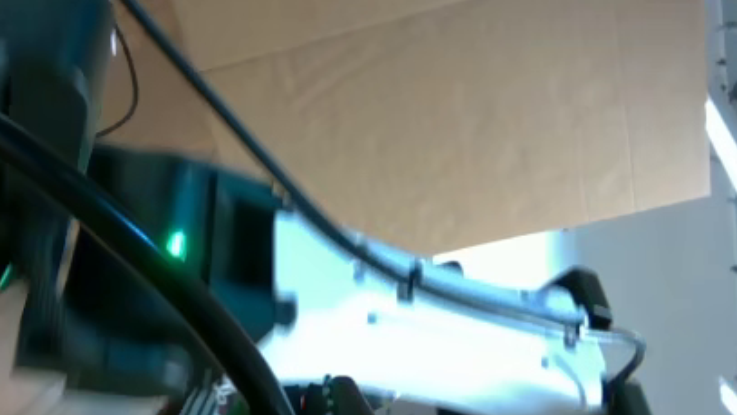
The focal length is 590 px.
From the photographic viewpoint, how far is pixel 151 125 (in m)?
0.75

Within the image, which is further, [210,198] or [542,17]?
[542,17]

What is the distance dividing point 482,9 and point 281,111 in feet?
1.16

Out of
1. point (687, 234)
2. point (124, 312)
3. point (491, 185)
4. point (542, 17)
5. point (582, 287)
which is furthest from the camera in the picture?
point (687, 234)

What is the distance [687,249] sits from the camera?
3149 mm

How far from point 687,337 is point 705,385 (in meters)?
0.33

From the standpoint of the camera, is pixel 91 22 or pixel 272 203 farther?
pixel 272 203

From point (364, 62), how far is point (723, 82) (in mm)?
2619

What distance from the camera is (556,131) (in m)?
1.00

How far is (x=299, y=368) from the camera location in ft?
0.70

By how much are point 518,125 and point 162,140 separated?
1.865ft

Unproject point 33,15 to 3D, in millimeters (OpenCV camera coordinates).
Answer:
(-75, -43, 123)

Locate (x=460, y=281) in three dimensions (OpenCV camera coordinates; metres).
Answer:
(0.041, 0.033, 0.272)

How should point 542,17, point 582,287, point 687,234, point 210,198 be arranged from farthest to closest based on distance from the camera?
point 687,234
point 542,17
point 582,287
point 210,198

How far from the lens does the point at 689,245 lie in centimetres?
314.2

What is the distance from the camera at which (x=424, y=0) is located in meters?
0.92

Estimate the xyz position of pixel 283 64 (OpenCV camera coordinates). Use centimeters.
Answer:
(-14.0, -23.3, 94.8)

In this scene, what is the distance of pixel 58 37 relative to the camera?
0.407 feet

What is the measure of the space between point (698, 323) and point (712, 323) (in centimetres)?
7.3

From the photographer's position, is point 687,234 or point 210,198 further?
point 687,234

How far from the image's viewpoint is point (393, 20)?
925 millimetres

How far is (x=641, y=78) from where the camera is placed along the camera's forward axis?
973mm

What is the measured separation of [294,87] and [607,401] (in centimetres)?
76.8
